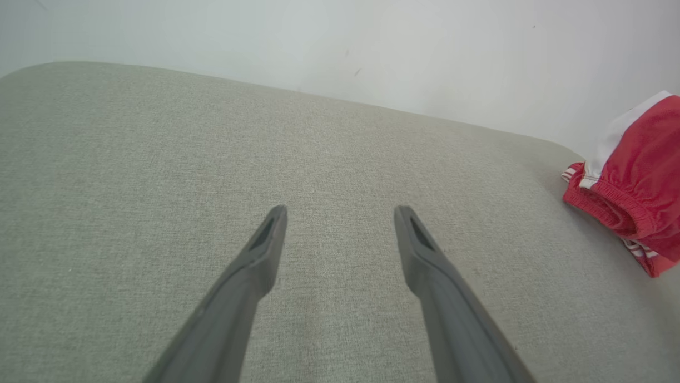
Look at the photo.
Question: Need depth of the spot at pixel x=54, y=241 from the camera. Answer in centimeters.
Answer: Approximately 15.9 centimeters

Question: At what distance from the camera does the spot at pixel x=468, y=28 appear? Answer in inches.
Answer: Approximately 22.2 inches

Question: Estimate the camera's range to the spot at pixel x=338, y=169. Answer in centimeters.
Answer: Approximately 27.4 centimeters

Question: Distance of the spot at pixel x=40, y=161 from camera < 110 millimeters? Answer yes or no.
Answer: No

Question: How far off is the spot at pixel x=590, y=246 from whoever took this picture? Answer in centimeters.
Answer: Approximately 31.3 centimeters

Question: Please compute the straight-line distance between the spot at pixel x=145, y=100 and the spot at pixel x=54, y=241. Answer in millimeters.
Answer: Approximately 185 millimeters

